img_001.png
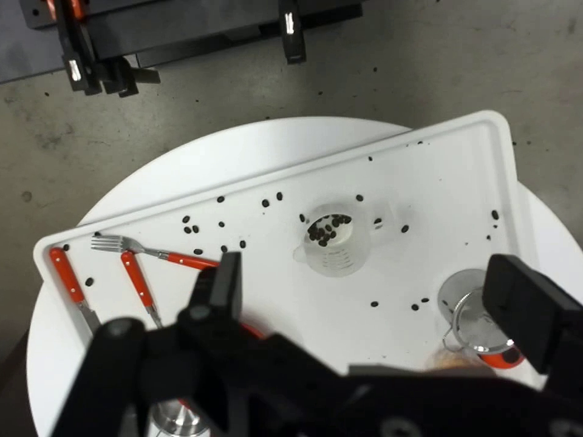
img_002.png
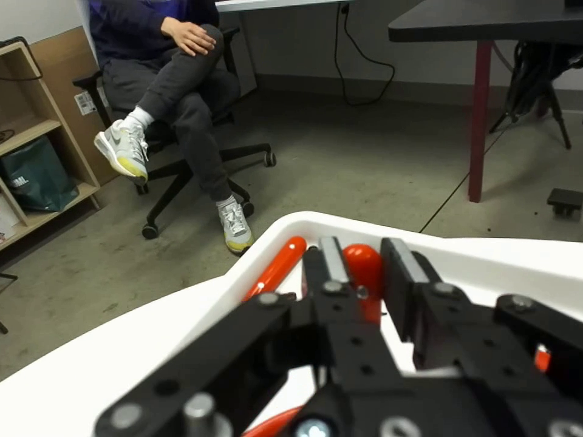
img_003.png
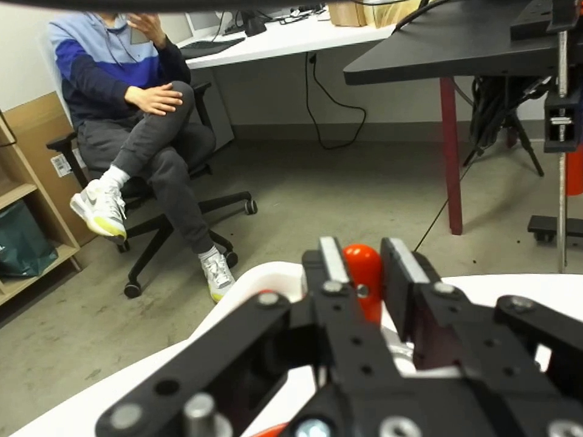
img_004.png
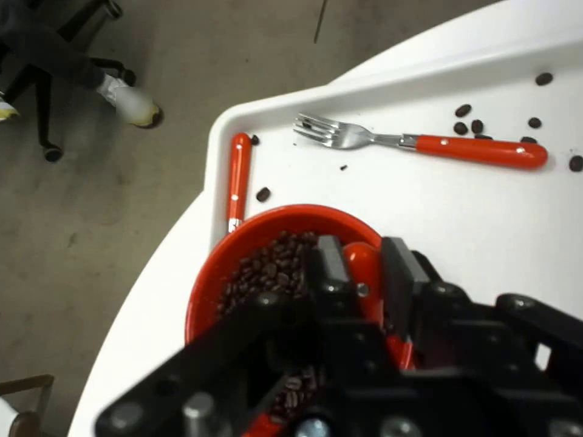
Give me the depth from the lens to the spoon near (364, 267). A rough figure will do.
16 cm
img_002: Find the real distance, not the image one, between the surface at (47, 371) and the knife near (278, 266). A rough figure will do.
20 cm
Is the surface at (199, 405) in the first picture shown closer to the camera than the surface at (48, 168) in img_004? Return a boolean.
true
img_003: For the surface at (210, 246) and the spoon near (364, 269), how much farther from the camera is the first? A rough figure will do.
153 cm
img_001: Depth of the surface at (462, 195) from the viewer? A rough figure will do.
60 cm
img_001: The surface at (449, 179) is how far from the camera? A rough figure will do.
59 cm
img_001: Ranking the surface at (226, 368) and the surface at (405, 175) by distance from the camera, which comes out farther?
the surface at (405, 175)
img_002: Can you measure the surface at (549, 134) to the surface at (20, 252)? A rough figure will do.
242 cm
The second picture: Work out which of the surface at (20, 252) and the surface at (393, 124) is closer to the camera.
the surface at (20, 252)
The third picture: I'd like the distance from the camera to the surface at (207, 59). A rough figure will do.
190 cm
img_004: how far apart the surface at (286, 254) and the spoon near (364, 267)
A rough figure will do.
17 cm
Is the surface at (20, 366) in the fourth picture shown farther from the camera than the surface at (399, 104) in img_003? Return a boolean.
false
